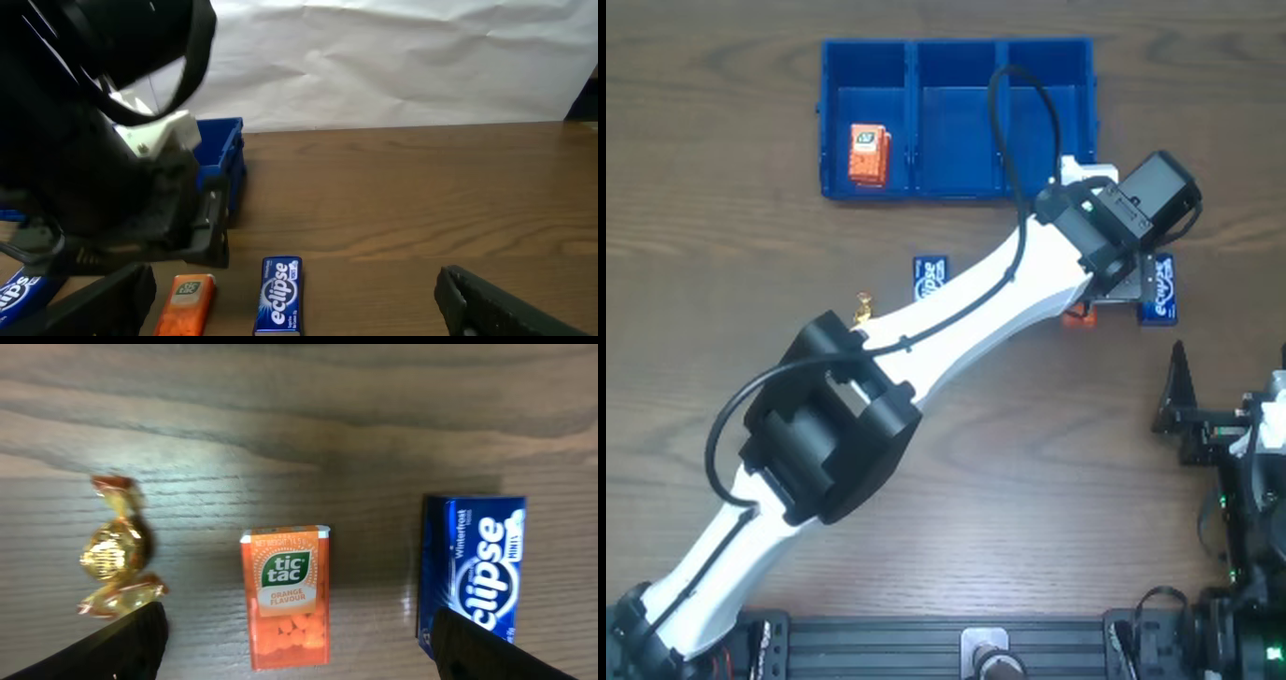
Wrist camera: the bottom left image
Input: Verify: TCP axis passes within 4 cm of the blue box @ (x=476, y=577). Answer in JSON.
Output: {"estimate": false}
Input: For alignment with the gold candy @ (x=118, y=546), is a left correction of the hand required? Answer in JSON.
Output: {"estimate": true}
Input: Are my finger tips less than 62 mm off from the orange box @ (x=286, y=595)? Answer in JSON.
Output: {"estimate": true}
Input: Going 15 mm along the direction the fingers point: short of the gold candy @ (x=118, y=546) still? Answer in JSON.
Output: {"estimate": true}
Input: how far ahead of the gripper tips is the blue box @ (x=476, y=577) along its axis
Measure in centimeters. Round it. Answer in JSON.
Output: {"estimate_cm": 4}
